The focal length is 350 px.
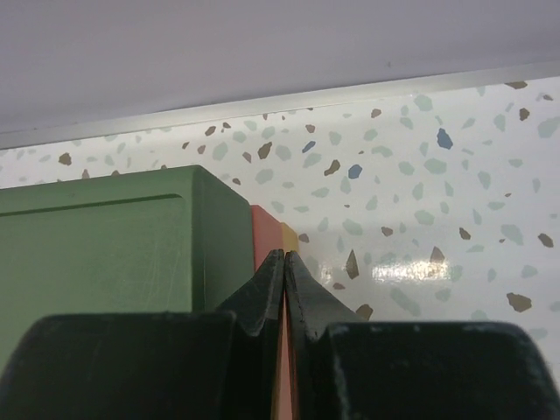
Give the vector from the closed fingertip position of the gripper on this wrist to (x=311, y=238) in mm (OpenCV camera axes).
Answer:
(26, 4, 187)

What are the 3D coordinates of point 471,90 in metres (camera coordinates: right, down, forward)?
(0.179, -0.121, 0.331)

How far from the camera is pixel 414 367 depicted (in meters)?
0.031

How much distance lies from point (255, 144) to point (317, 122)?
0.224ft

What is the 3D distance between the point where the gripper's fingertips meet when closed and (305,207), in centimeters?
19.6

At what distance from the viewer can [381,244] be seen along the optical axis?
32.2 centimetres

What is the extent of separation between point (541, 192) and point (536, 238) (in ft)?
0.138

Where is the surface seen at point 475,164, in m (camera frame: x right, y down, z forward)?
(0.175, -0.047, 0.318)

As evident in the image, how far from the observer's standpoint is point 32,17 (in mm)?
251

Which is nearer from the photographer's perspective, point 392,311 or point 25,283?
point 25,283

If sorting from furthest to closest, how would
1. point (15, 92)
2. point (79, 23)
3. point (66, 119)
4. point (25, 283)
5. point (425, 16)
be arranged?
point (66, 119) > point (15, 92) > point (425, 16) > point (79, 23) > point (25, 283)

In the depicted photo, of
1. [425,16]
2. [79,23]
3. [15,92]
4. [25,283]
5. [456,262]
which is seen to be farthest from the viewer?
[15,92]

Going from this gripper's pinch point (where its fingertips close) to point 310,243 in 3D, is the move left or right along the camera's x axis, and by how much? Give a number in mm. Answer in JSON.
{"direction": "right", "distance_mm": 24}

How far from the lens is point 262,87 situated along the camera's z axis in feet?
1.227

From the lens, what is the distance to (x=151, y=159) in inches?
15.21

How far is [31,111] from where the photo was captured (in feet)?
1.293

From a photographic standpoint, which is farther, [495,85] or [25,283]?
[495,85]

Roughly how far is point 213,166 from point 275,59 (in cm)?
12.5

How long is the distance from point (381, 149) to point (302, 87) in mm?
113

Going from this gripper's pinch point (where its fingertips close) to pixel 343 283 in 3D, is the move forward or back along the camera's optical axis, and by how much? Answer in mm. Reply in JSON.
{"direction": "forward", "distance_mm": 174}

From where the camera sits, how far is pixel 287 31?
291 mm

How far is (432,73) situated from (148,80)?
0.954ft

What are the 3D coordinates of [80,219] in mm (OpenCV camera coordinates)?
(-80, 1, 132)

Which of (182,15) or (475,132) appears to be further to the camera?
(475,132)

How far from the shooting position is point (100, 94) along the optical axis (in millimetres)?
366

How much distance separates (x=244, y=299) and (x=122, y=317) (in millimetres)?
57

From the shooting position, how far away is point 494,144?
0.317 meters
